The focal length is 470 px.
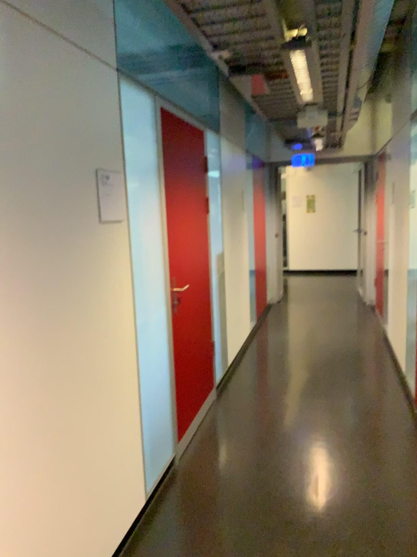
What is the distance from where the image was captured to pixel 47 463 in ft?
5.09

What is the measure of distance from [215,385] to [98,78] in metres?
2.64

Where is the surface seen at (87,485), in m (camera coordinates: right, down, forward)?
(-0.47, 0.82, 1.80)

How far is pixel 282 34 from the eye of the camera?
2.20 m

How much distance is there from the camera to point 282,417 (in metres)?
3.37

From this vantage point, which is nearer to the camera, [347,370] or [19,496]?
[19,496]

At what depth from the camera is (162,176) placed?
2.65 m

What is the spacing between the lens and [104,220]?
1945 millimetres

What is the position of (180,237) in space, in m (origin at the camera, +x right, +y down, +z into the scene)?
(-0.17, -0.22, 2.94)

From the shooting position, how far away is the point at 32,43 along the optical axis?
1.47 meters

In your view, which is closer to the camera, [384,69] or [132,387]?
[132,387]

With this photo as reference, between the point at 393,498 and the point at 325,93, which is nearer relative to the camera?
the point at 393,498

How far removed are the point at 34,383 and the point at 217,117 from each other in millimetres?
3013

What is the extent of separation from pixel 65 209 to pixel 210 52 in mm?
1269

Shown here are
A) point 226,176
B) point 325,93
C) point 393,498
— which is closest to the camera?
point 393,498

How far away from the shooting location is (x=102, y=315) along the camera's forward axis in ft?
6.32

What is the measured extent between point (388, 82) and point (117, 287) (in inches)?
149

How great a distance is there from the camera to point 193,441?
121 inches

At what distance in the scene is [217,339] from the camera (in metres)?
3.87

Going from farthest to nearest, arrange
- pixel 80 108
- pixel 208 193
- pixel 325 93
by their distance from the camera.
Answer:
pixel 208 193, pixel 325 93, pixel 80 108

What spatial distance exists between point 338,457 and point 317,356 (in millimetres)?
1908

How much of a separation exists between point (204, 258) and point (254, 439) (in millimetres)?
1308

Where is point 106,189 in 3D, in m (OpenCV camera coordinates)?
(-0.43, -0.35, 1.97)
